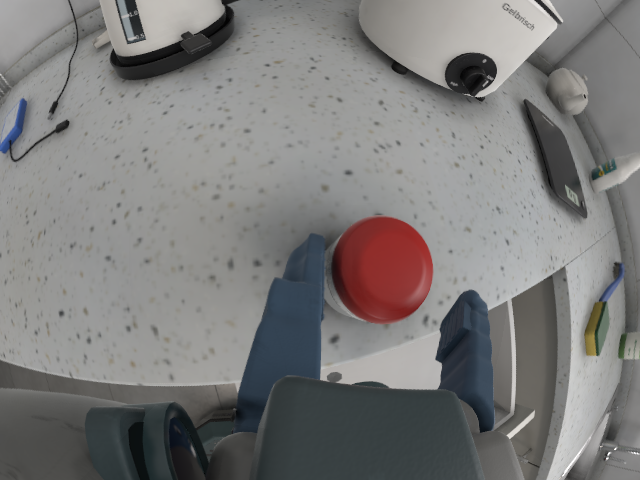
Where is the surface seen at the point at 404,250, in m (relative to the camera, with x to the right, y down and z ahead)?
(0.045, 0.006, 0.125)

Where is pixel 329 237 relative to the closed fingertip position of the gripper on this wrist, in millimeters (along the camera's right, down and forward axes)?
(8, -14, 34)

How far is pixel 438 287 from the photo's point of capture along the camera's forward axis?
0.191 metres

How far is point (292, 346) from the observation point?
0.212 feet

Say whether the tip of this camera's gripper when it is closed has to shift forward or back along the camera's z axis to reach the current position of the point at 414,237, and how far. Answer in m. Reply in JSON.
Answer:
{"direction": "back", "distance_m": 0.021}

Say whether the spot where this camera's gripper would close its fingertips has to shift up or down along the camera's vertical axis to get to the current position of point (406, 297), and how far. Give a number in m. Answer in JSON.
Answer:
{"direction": "down", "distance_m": 0.018}

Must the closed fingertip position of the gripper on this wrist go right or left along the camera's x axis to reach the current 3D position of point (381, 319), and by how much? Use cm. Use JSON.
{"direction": "right", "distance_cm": 3.2}

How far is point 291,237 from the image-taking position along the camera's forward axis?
7.08 inches

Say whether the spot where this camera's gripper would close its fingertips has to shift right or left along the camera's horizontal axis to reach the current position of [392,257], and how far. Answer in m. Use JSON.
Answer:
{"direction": "right", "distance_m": 0.038}

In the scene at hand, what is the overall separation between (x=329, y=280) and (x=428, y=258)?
0.058 meters

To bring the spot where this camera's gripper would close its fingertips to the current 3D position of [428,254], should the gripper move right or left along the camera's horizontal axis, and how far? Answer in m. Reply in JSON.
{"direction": "right", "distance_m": 0.063}

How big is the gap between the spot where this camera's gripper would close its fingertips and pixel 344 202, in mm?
63

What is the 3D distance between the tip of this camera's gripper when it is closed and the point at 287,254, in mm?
35

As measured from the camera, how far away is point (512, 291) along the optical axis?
206 millimetres

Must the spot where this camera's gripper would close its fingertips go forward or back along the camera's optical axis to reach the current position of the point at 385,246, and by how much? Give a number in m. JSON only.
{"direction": "back", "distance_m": 0.027}

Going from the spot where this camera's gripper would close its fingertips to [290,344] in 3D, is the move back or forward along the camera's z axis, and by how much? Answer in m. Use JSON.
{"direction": "back", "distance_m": 0.085}

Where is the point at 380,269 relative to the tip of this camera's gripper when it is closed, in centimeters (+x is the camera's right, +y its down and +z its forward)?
(3.1, 0.3, -3.0)

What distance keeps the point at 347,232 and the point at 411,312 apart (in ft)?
0.184

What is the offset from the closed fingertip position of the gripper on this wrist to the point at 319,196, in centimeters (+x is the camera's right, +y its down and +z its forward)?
(0.0, -4.6, 4.0)

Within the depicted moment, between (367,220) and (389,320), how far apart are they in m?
0.055
